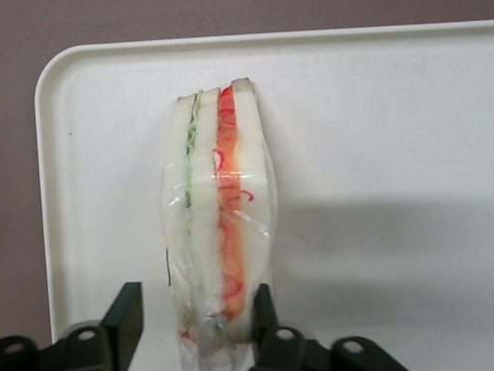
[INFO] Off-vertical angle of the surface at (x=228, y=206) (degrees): 52
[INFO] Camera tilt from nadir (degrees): 7
